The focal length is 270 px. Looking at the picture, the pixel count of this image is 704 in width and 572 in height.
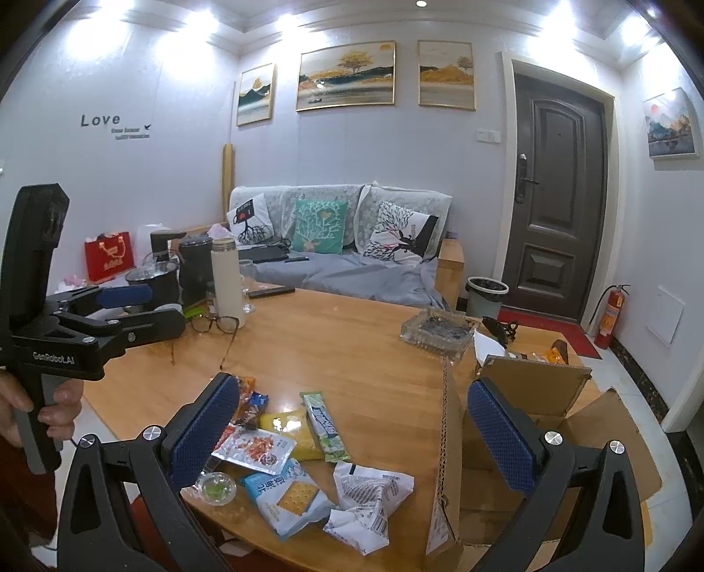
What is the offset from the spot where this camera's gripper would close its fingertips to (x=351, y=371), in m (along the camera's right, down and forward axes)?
(0.001, 0.097, 0.364)

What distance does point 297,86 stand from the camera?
1.676 metres

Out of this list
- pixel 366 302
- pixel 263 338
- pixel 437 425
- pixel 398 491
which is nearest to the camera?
pixel 398 491

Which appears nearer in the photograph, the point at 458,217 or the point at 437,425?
the point at 437,425

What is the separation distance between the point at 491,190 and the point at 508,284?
2.542 ft

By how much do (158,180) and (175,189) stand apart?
19.0cm

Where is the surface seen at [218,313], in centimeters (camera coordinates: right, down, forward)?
(-31.9, 3.4, 60.3)

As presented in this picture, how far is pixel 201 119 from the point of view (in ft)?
5.388

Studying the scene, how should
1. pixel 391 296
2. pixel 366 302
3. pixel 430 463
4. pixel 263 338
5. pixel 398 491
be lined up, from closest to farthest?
pixel 398 491, pixel 430 463, pixel 263 338, pixel 366 302, pixel 391 296

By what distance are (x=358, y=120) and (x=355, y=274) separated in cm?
120.5

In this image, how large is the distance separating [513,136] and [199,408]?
81.60 inches

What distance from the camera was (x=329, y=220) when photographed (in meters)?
1.734

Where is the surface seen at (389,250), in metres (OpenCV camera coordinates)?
(0.241, -0.307, 1.655)

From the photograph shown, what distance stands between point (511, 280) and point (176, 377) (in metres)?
2.207

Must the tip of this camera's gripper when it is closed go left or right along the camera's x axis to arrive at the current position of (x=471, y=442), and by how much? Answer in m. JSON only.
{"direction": "right", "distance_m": 0.140}

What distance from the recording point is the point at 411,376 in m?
0.485

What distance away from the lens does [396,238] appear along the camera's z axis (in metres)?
1.641

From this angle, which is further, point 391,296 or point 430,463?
point 391,296

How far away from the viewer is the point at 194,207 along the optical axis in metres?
1.884

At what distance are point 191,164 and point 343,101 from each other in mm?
1309

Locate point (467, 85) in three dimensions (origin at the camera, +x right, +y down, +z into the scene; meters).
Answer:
(0.815, -1.489, 1.300)

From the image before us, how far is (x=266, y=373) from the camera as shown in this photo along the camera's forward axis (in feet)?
1.542

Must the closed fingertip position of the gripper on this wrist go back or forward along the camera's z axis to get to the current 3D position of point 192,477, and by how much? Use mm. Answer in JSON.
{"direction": "back", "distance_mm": 65}

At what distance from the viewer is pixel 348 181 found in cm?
186.0

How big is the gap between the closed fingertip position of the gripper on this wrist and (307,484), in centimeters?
19.2

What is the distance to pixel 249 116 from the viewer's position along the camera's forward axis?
1885 millimetres

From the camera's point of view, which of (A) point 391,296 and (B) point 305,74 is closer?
(A) point 391,296
